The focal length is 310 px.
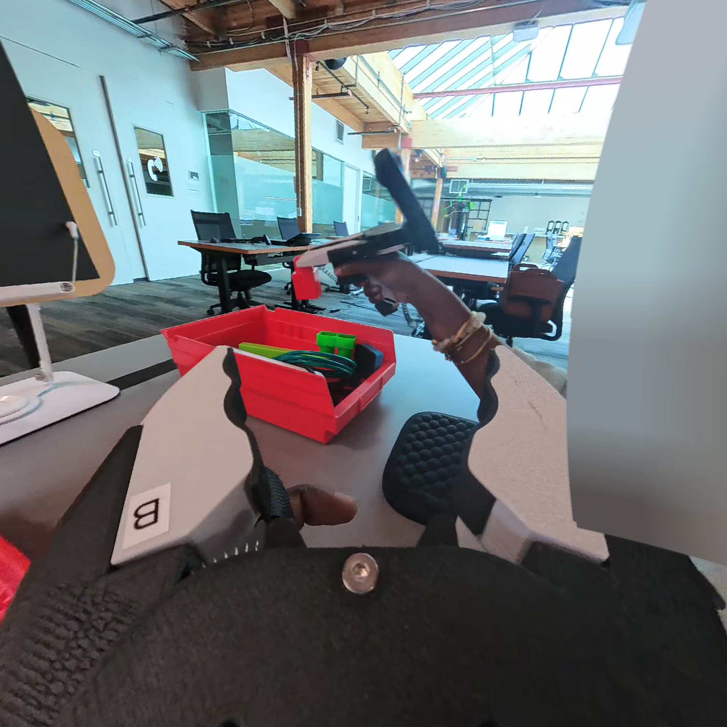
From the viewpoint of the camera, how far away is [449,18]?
126.43 inches

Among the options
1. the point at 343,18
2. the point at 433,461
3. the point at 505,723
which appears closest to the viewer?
the point at 505,723

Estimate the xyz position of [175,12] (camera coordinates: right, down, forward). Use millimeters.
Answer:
(-2124, -3968, 3447)

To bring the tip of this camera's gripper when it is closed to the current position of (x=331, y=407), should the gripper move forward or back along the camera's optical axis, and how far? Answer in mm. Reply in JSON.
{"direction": "forward", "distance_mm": 209}

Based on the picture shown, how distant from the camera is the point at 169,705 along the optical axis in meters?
0.038

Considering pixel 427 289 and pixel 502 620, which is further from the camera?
pixel 427 289

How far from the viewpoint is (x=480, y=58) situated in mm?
4403

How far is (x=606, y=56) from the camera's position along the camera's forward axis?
155.74 inches

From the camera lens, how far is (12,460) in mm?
333

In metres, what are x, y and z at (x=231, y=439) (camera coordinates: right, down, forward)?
(-0.034, 0.019, 0.079)

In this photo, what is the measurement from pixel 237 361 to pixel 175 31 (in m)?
6.328

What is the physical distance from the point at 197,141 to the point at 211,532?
6.549m

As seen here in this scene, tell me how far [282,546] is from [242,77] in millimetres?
6582

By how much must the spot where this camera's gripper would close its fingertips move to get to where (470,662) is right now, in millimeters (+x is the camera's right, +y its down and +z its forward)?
(15, 49, -103)

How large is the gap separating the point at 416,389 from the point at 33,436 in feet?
1.716

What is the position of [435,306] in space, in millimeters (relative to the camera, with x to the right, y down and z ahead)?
(91, -72, 383)

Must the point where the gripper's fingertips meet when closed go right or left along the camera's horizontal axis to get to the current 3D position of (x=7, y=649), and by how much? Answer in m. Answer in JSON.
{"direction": "left", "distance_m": 0.052}

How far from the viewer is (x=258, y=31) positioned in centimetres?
393.7

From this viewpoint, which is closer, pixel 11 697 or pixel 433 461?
pixel 11 697

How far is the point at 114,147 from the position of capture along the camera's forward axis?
12.845 feet

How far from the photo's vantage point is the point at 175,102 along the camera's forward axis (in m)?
4.449

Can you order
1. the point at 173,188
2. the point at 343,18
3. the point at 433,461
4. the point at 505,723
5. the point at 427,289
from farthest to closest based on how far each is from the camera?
the point at 173,188 > the point at 343,18 > the point at 427,289 > the point at 433,461 > the point at 505,723

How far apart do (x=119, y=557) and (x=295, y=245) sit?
10.227ft

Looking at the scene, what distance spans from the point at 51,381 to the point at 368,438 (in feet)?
1.601

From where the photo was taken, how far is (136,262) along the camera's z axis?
442.6cm

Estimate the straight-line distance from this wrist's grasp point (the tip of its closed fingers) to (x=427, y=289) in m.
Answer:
0.267

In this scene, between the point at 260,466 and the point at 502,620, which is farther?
the point at 260,466
